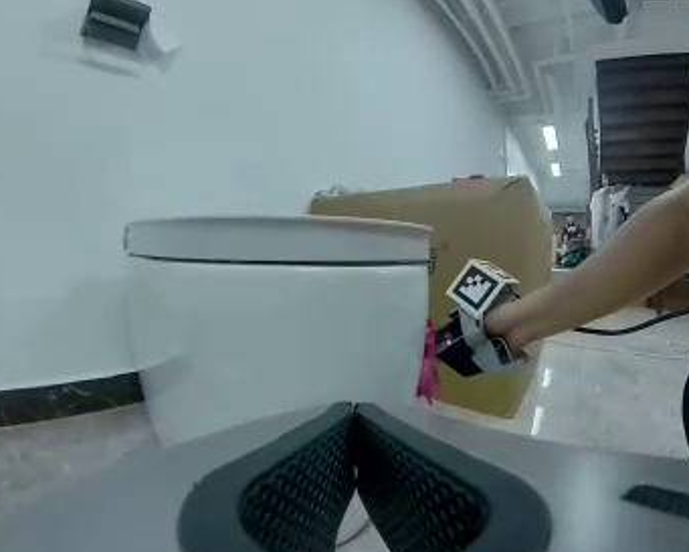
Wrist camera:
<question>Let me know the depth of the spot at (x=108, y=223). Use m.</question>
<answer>0.682</answer>
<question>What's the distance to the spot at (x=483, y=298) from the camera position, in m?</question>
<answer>0.406</answer>
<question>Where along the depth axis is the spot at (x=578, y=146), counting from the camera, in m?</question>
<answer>4.277</answer>
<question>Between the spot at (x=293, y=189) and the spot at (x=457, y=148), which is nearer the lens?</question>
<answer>spot at (x=293, y=189)</answer>
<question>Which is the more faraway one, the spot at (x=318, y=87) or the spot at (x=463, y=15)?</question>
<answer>spot at (x=463, y=15)</answer>
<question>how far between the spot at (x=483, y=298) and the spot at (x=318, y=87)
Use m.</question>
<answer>1.178</answer>
